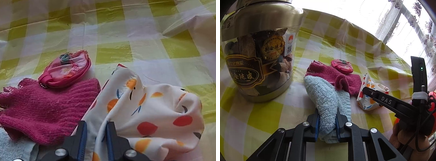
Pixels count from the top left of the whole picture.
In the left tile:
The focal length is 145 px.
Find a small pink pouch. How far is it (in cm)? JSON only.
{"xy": [65, 73], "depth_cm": 17.6}
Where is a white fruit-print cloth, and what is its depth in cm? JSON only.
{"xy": [154, 111], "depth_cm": 10.8}
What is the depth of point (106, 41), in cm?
24.1
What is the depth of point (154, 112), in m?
0.107
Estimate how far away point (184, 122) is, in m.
0.095
